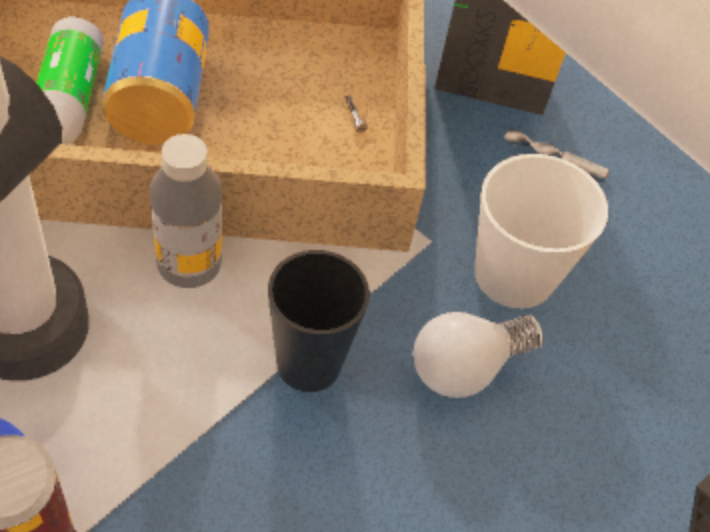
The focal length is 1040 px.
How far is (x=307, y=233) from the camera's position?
2.590ft

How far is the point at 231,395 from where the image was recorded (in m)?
0.715

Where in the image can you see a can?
(19, 517)

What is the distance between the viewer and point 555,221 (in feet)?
2.593

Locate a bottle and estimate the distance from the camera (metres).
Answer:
[71,73], 0.818 metres

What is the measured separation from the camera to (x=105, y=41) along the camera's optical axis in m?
0.903

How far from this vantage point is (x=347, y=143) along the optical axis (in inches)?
33.89

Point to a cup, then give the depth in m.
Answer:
[537, 217], 0.797 m

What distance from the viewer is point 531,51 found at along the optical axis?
857mm

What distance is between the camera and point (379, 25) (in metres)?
0.944

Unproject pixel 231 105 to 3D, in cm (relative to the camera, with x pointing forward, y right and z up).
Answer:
(87.3, -10.5, 13.6)

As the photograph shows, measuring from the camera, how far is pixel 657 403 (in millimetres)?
753
